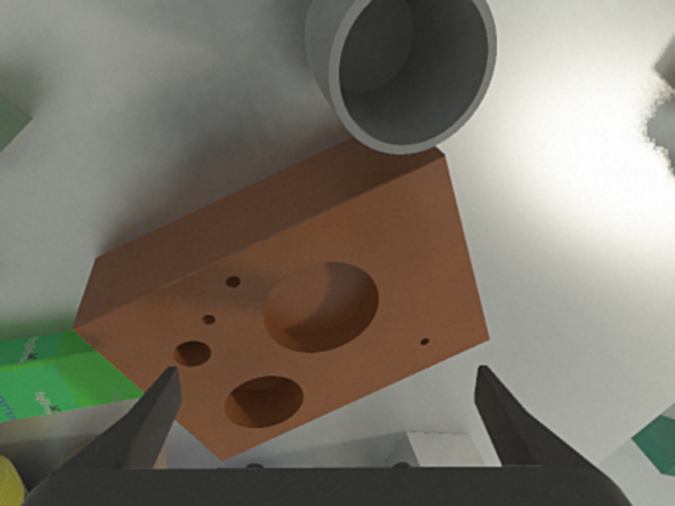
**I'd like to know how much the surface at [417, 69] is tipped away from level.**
84°

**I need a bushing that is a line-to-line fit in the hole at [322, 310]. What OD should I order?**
5 centimeters

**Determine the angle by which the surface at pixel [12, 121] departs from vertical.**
0°

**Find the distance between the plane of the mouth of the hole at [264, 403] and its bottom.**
2 centimeters

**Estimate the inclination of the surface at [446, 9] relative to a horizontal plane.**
88°

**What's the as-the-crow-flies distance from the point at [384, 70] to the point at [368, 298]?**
9 centimeters

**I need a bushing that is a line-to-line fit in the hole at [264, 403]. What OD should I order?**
4 centimeters

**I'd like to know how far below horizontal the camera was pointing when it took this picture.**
53°

